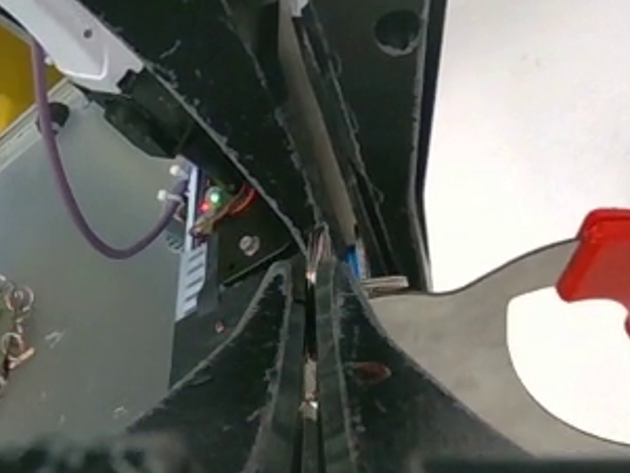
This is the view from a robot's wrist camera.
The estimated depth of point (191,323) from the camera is 61.3 cm.
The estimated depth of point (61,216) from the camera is 84.5 cm.
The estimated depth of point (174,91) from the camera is 14.7 cm.
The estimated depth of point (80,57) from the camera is 56.8 cm.
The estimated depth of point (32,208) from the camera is 90.3 cm.
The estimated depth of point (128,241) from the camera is 72.8 cm.
